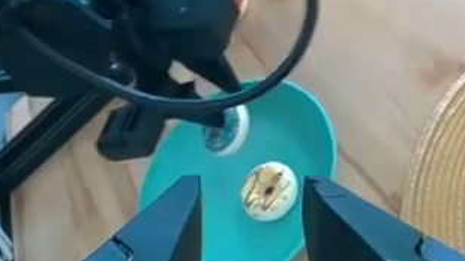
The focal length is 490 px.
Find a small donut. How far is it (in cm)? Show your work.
Position in the image: (269, 191)
Edges: (270, 162), (270, 221)
Size in the image = 221 - 162 = 59 px
Actual size ~ 4.7 cm
Distance = focal length * actual size / size in the image = 490 * 4.7 / 59 = 39.0 cm
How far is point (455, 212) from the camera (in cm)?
31.5
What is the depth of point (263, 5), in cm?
54.5
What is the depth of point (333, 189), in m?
0.098
